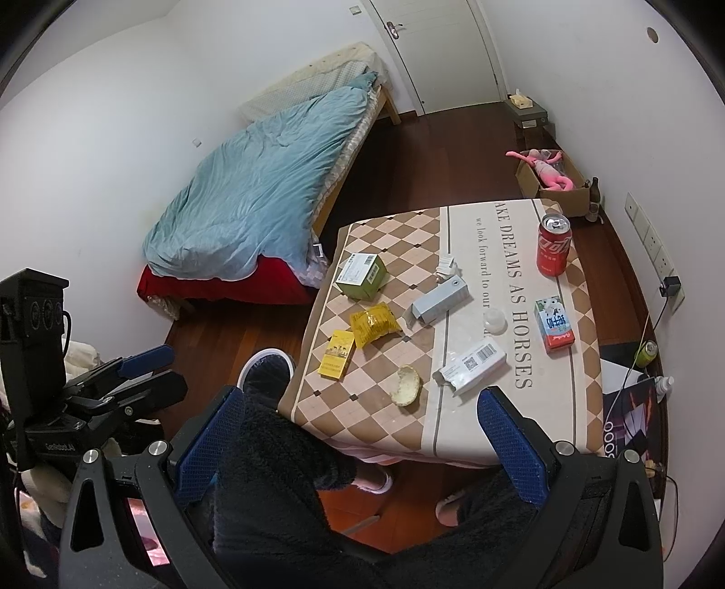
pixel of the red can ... (554, 245)
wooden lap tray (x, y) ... no wooden lap tray visible
